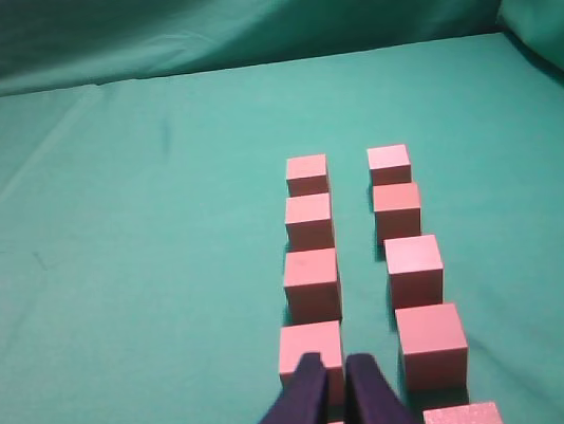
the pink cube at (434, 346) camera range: 236 millimeters
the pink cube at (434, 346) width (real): 29 millimeters
